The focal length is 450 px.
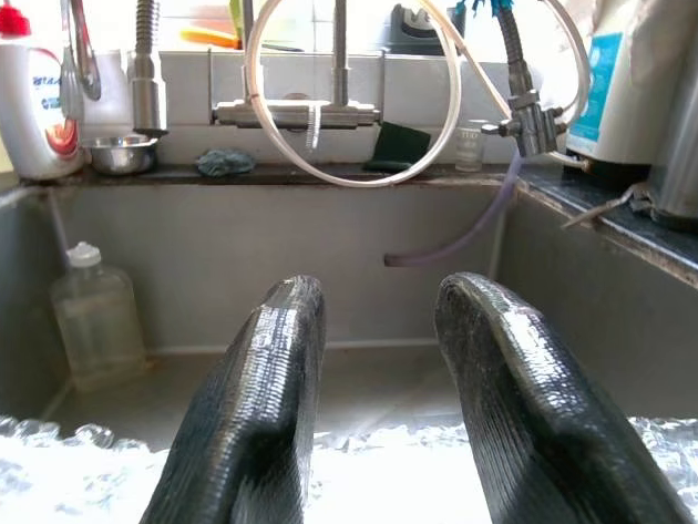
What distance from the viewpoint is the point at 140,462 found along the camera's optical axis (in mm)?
123

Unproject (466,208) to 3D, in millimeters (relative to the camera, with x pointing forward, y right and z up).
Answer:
(525, 142, 63)

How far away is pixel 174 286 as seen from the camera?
0.536 metres

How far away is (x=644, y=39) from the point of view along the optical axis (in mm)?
376

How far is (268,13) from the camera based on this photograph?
0.447 metres

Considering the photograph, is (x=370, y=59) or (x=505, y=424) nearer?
(x=505, y=424)

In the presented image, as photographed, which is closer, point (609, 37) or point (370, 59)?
point (609, 37)

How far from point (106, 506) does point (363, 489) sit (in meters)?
0.066

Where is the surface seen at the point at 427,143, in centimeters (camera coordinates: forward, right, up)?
(53.2, 9.5, 14.3)

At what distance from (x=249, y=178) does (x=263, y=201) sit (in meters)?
0.029

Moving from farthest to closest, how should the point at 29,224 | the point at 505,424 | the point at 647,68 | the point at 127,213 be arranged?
the point at 127,213
the point at 29,224
the point at 647,68
the point at 505,424

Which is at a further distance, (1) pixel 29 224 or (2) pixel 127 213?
(2) pixel 127 213

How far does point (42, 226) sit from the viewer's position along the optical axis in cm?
46.2

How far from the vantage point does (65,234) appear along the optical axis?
1.626ft

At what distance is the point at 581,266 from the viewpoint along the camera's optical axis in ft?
1.259

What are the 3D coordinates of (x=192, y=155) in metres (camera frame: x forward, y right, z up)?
(0.521, -0.185, 0.126)

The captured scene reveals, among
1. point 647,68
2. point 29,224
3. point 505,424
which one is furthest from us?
point 29,224

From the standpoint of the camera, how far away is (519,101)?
364mm

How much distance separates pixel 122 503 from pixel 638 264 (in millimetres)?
347

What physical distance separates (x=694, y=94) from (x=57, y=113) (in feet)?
1.920

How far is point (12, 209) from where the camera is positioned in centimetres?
42.1

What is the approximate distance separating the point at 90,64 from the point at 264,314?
0.527 metres

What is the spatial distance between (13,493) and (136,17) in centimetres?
30.1
